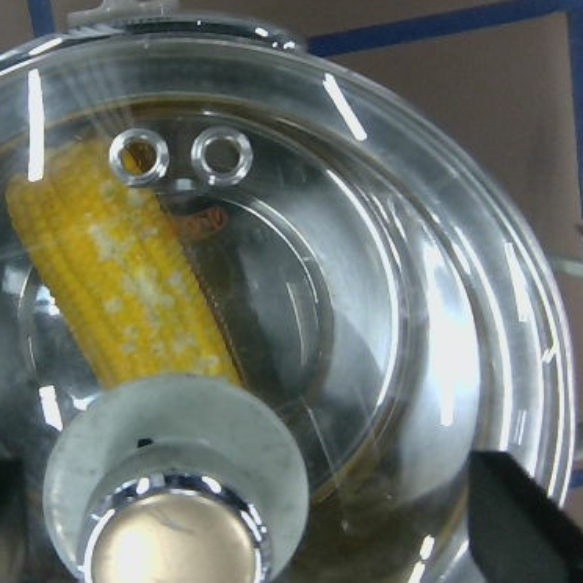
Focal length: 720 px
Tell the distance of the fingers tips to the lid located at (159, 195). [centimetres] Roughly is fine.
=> 13 centimetres
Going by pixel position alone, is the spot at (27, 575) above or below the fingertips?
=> below
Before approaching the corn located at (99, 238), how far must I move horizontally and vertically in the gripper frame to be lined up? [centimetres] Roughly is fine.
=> 4 centimetres to the left / 4 centimetres up
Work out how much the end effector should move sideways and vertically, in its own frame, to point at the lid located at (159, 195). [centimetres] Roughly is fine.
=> 2 centimetres to the left / 5 centimetres up
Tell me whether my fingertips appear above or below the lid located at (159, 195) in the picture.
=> below
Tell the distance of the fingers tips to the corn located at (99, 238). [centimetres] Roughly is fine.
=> 11 centimetres
